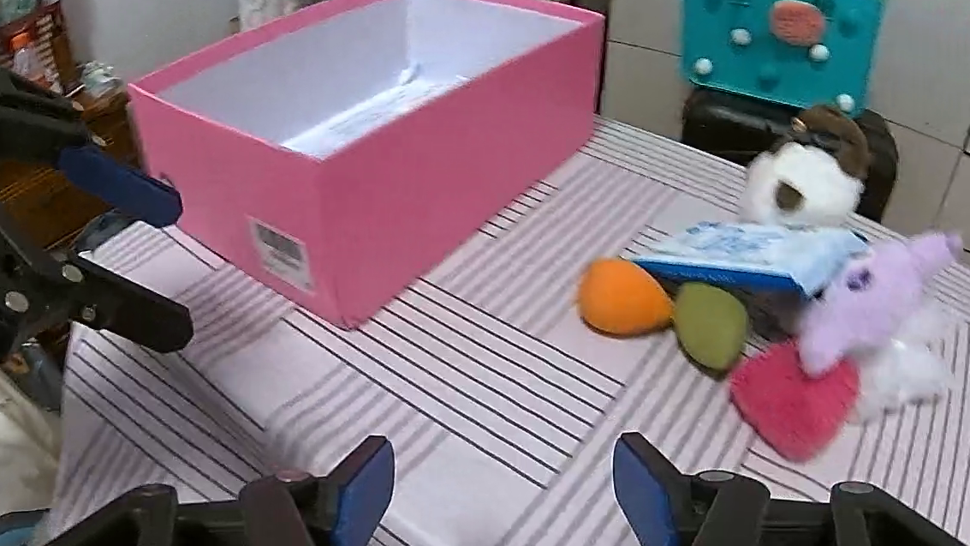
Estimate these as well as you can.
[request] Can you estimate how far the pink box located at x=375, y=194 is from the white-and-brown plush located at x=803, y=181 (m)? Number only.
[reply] 0.252
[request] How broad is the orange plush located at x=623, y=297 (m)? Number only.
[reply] 0.051
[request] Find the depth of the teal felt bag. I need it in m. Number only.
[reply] 0.784
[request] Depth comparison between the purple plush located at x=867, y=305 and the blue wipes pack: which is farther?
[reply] blue wipes pack
